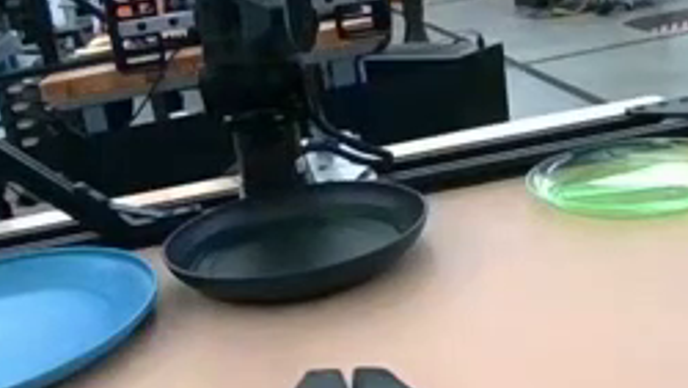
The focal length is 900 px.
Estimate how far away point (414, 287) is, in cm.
57.5
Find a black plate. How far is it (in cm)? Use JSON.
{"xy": [282, 249], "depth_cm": 66.0}
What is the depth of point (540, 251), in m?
0.588
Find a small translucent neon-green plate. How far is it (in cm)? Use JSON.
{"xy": [637, 180], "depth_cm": 66.1}
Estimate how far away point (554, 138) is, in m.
0.782
